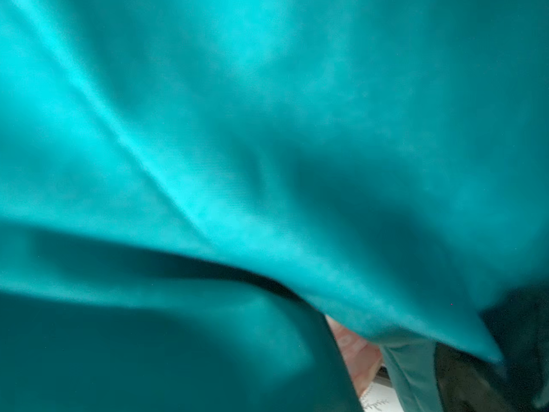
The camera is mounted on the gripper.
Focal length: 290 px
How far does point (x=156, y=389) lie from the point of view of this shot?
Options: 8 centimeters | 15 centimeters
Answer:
8 centimeters
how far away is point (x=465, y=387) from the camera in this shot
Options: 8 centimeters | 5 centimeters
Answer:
8 centimeters
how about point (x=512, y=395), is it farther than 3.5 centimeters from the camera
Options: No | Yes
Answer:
Yes
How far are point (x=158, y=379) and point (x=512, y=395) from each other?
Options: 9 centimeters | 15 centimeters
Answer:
9 centimeters
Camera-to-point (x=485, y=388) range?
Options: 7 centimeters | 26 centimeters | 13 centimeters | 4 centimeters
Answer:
7 centimeters
